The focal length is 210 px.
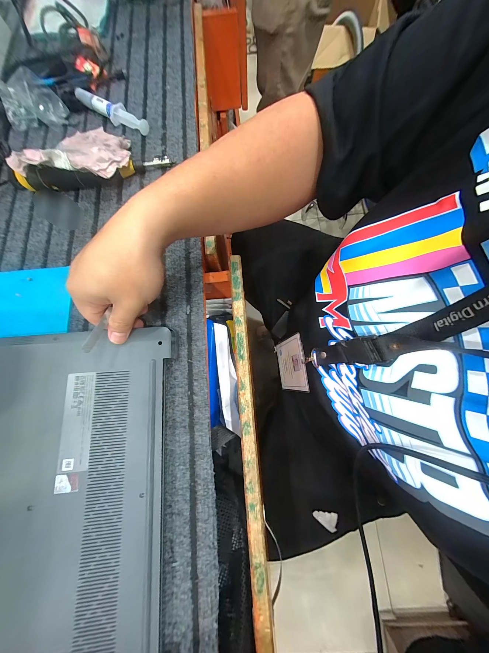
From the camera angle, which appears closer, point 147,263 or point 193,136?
point 147,263

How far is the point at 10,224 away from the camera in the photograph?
13.22 inches

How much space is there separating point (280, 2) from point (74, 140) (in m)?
0.583

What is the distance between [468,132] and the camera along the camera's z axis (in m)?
0.154

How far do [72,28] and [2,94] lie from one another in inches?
8.11

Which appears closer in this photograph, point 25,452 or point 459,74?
point 459,74

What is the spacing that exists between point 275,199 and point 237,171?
0.058 m

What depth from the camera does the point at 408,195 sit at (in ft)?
0.658

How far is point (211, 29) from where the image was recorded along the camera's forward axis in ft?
1.618

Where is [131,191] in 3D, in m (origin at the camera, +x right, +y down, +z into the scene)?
(-0.181, -0.216, 0.341)

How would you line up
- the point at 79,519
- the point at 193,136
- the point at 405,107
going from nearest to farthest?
the point at 405,107
the point at 79,519
the point at 193,136

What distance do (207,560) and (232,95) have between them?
0.993 metres

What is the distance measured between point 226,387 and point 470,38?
15.21 inches

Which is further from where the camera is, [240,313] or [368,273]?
[240,313]

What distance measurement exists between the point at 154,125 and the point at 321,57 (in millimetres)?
1338

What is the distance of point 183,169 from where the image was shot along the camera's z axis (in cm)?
19.7

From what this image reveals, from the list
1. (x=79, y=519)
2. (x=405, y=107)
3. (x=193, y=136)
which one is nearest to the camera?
(x=405, y=107)

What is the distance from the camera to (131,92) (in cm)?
40.2

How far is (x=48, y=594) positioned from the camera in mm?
195

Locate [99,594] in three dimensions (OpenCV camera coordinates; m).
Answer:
(-0.136, 0.251, 0.200)

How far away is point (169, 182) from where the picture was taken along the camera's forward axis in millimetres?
191

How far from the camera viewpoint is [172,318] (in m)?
0.289

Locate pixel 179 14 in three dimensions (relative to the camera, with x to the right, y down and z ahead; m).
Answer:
(-0.140, -0.674, 0.460)
